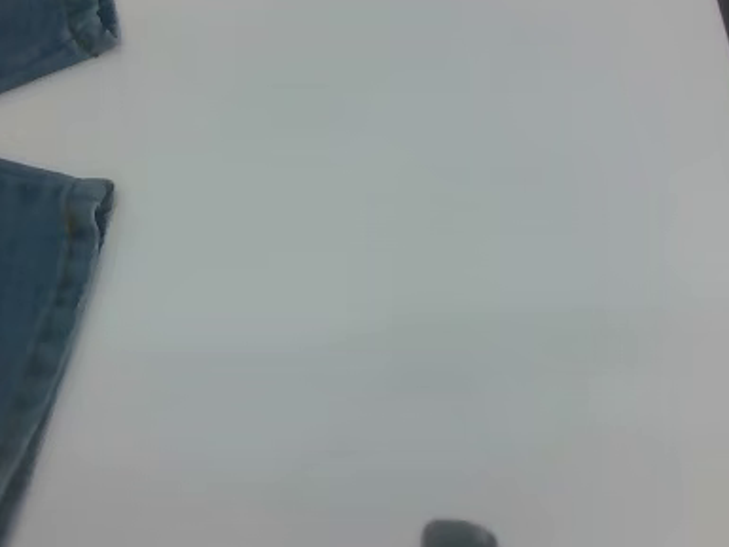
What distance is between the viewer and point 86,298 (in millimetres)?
493

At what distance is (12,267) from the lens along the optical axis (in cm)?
50.3

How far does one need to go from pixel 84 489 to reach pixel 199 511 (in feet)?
0.155

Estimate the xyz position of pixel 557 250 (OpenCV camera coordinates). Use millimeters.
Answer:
(82, -10, 495)

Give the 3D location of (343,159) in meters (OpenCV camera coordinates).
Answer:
(-0.010, -0.052, 0.531)

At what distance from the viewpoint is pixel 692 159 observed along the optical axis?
1.709 ft

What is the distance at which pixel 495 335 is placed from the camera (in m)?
0.471

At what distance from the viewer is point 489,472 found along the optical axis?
0.437 metres

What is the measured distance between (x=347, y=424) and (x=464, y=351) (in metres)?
0.057

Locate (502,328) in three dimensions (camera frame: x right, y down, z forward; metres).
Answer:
(0.056, 0.023, 0.473)

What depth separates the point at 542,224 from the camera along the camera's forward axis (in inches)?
19.82

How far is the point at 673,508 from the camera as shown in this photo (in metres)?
0.426

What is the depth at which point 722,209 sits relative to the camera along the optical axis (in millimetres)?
505

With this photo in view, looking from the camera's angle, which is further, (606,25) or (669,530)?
(606,25)

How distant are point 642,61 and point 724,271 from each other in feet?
0.408

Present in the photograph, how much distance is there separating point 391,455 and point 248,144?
17.5 centimetres

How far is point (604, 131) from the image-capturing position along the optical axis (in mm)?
533

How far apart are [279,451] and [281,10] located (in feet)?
0.818
